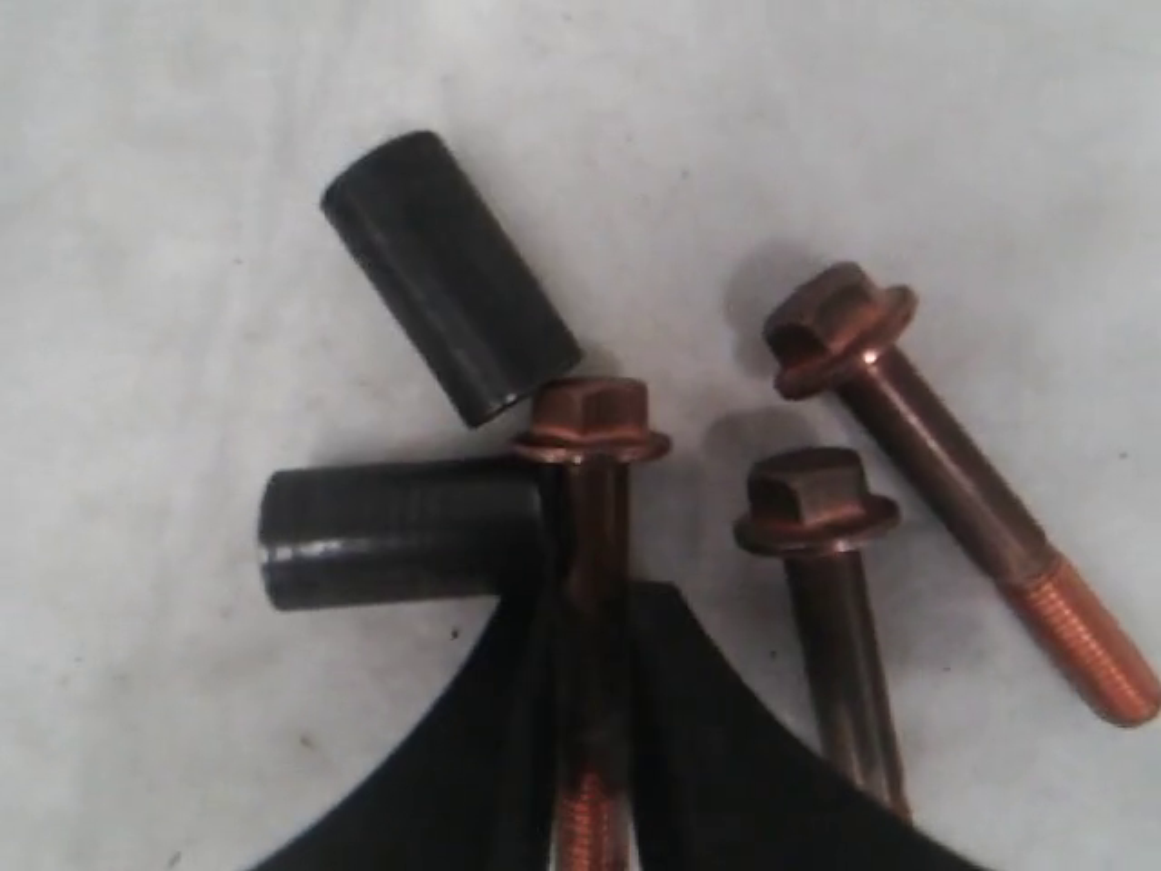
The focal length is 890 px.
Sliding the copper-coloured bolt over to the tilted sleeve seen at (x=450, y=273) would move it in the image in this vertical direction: up.
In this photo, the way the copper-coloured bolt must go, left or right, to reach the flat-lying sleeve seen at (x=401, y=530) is left.
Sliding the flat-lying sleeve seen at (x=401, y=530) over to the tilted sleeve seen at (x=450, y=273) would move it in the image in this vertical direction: up.
